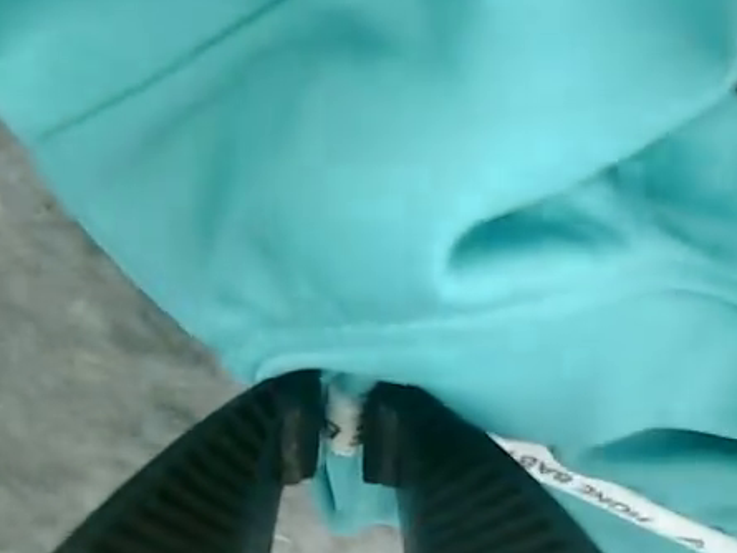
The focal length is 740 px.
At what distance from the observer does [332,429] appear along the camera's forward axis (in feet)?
0.41

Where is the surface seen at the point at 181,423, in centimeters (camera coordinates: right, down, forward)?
(-3.0, 2.4, 12.3)

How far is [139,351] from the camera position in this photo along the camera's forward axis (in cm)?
11.9

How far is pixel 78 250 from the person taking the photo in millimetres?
113

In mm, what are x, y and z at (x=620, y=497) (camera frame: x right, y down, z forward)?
(42, 37, 125)

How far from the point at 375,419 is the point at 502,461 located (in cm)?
2.3

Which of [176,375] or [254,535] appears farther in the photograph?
[176,375]

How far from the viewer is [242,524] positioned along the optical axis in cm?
9.7

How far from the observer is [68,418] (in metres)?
0.12

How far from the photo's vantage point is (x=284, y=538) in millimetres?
132

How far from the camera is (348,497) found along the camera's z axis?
0.13 m

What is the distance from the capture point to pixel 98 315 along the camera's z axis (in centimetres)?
11.7

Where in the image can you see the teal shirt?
(477, 91)

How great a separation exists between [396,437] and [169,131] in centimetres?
5.7

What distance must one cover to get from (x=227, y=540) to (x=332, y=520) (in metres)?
0.04
